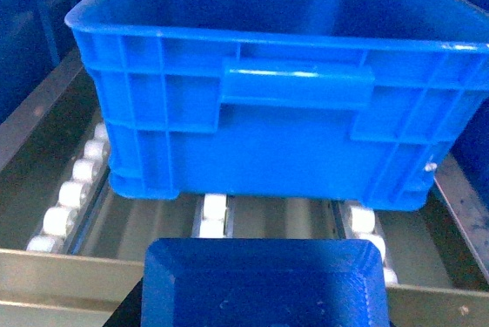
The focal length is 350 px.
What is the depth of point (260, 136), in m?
0.282
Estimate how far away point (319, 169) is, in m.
0.309
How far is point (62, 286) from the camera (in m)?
0.300
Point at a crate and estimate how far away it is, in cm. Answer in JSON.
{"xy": [242, 316], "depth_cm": 5.9}
